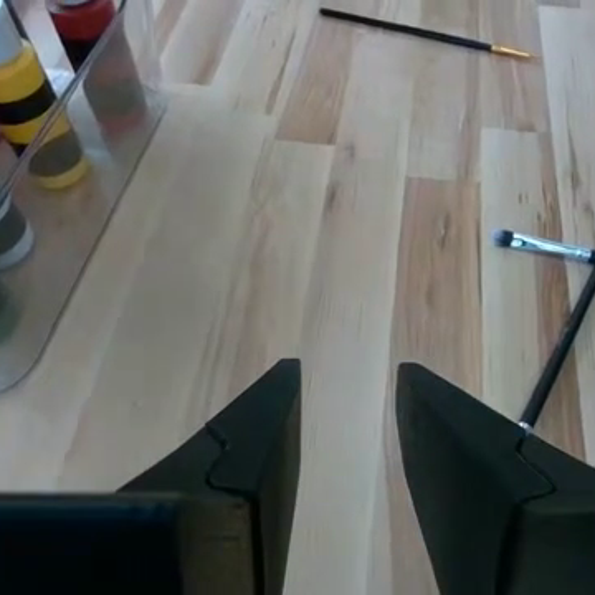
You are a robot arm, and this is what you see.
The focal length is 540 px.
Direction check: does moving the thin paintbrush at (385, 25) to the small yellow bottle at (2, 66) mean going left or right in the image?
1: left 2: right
1
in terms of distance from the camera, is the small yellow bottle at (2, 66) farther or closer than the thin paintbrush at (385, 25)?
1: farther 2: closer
2
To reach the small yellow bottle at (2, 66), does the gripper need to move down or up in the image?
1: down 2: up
2
